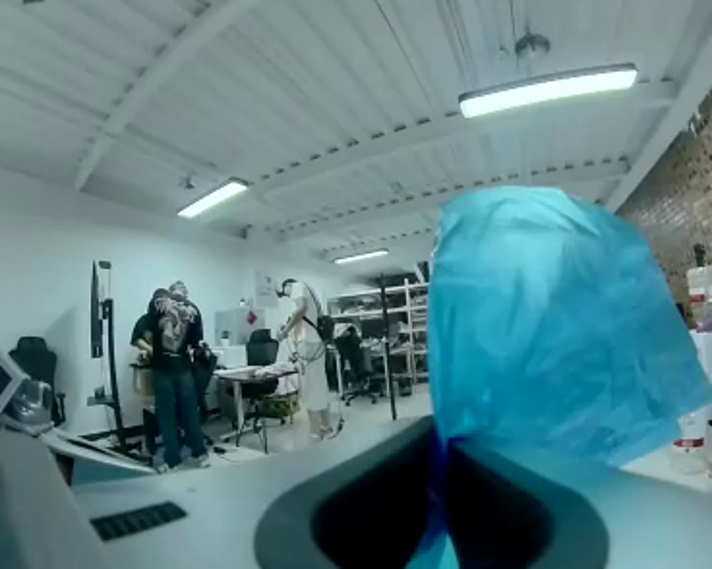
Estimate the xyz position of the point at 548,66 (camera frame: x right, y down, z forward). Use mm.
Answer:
(1252, -1568, 1432)

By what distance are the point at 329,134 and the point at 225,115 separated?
0.901 m

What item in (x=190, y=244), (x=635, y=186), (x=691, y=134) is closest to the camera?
(x=691, y=134)

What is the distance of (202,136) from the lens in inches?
95.75

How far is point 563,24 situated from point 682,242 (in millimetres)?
2004

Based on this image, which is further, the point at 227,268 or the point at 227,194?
the point at 227,268

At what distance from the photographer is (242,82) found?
1867 mm

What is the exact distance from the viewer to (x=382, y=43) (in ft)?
4.998

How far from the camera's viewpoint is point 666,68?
3.324ft

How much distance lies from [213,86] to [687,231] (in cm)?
385.5

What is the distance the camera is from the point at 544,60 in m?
1.394

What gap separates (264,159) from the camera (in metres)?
2.881

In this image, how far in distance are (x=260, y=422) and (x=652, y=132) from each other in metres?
5.348

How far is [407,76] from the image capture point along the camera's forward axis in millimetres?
1778

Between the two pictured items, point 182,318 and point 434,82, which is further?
point 182,318

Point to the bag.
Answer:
(544, 333)

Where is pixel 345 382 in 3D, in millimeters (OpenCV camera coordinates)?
(-213, 1600, 4741)

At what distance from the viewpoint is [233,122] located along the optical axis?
2.291m
